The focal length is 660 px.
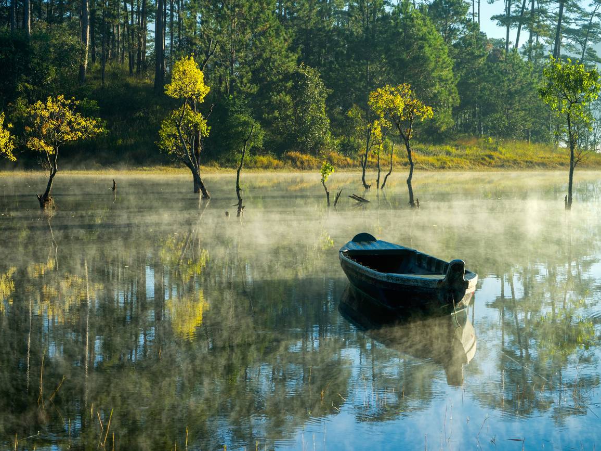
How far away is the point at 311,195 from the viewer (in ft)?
154

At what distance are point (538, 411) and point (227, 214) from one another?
984 inches

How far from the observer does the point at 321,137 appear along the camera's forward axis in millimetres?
72772

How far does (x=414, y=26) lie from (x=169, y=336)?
74.1 m

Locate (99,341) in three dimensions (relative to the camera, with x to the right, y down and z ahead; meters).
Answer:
(-3.85, 2.22, 12.60)

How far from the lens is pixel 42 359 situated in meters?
11.5

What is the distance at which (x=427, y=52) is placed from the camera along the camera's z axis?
3134 inches

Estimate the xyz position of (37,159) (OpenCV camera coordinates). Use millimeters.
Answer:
(-23244, -5794, 58010)

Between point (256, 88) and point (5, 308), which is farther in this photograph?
point (256, 88)

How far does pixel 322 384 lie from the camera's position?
34.7ft

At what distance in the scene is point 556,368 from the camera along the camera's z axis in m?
11.4

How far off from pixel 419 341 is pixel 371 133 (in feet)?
132

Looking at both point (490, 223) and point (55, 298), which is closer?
point (55, 298)

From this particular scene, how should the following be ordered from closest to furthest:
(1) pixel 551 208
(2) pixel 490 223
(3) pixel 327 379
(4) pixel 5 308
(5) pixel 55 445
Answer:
(5) pixel 55 445 → (3) pixel 327 379 → (4) pixel 5 308 → (2) pixel 490 223 → (1) pixel 551 208

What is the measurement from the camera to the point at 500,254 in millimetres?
23204

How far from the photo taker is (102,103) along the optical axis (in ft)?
231

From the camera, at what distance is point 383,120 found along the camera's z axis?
4846 cm

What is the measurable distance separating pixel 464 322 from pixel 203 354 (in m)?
5.79

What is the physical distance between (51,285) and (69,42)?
5926 centimetres

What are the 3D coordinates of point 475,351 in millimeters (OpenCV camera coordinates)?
(3244, 2334, 12377)

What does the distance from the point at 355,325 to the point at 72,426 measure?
6708 mm

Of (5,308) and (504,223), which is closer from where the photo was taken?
(5,308)

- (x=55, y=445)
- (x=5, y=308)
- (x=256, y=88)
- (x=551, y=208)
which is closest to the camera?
(x=55, y=445)
